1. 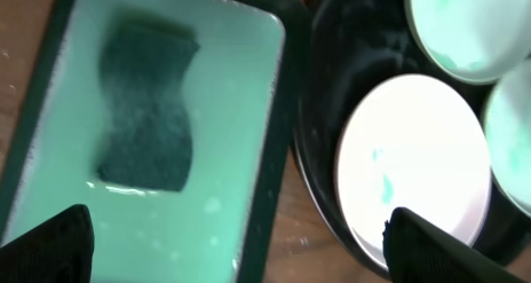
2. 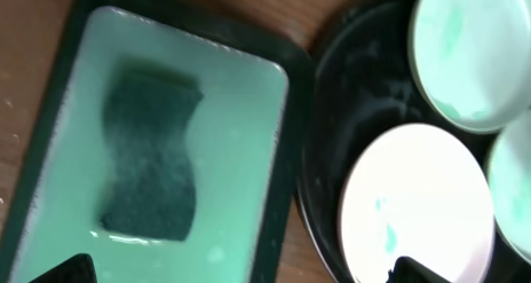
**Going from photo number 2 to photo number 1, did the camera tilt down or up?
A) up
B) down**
B

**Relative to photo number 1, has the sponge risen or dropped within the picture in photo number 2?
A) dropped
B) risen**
A

